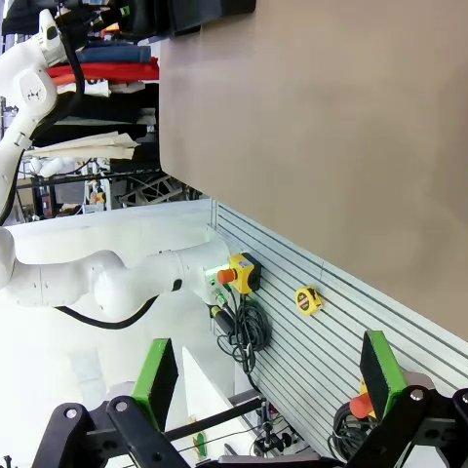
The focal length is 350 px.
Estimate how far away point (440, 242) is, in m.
0.33
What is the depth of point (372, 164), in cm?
38.6
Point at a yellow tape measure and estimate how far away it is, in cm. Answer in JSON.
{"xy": [308, 301], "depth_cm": 73.3}
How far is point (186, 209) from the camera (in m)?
2.22
